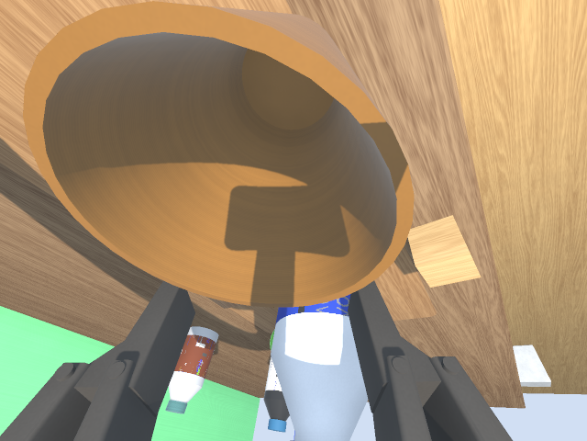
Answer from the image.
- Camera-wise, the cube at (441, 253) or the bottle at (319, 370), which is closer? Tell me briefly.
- The closer one is the bottle.
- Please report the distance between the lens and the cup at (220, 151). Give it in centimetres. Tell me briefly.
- Around 11.6 cm.
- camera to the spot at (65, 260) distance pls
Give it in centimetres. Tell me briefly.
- The spot at (65, 260) sits about 32.8 cm away.
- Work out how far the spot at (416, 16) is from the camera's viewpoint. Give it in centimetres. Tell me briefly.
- Estimated at 11.0 cm.
